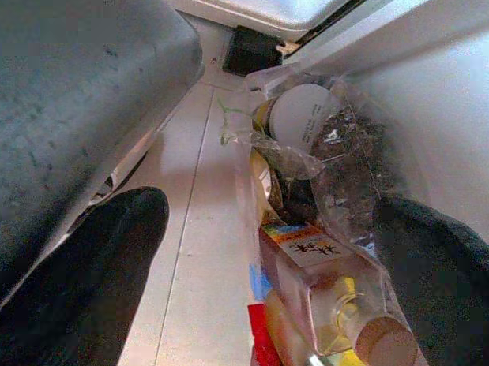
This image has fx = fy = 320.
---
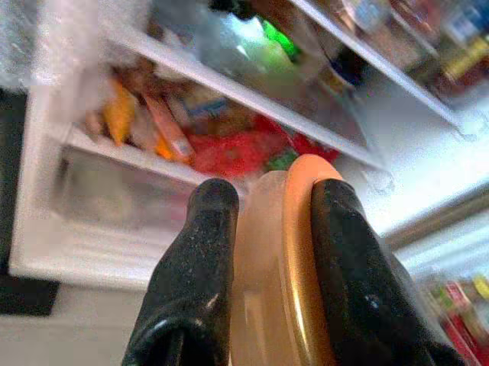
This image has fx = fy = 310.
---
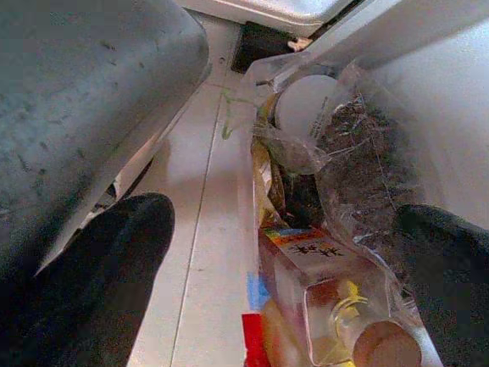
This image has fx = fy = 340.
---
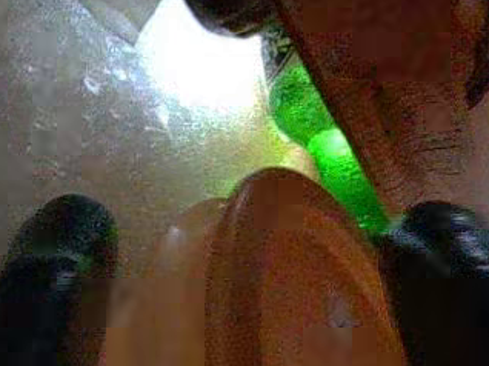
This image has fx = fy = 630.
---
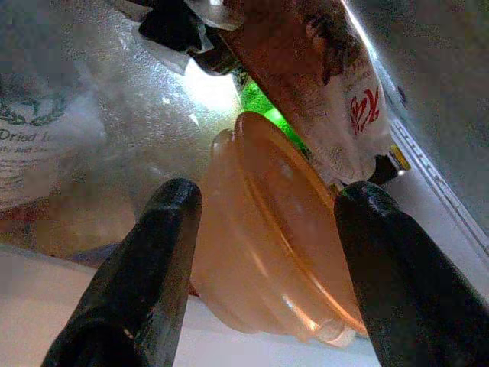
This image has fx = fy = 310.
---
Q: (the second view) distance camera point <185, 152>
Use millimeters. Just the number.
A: 579
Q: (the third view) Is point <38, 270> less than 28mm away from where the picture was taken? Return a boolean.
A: False
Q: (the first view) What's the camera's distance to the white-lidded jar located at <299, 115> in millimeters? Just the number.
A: 311
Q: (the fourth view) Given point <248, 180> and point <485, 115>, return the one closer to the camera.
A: point <248, 180>
